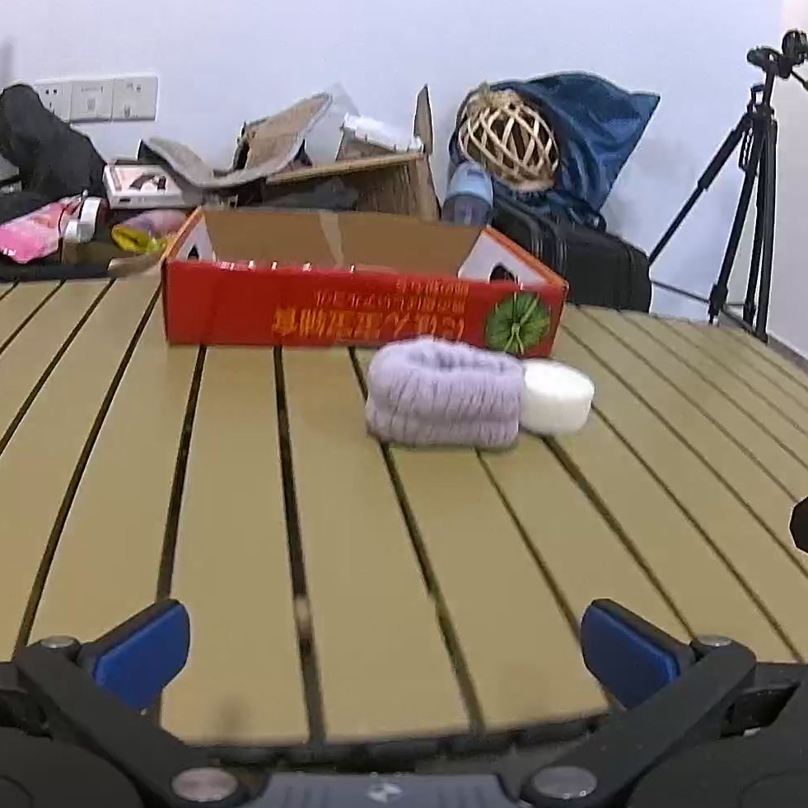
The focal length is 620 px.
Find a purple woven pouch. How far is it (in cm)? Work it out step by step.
Position in the image: (430, 390)
Opposite edges: (368, 389), (520, 395)
Size in the image = sqrt((520 - 368)**2 + (395 - 389)**2) = 152 px
Actual size ~ 9.1 cm
Depth = focal length * actual size / size in the image = 620 * 9.1 / 152 = 37.1 cm
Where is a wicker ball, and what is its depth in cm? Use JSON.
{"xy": [503, 134], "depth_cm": 98.5}
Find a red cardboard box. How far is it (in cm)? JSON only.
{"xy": [242, 275], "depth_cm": 44.4}
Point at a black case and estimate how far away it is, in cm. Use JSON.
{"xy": [604, 268], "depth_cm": 89.7}
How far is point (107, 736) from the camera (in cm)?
6.6
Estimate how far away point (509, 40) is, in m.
1.02
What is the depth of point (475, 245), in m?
0.68
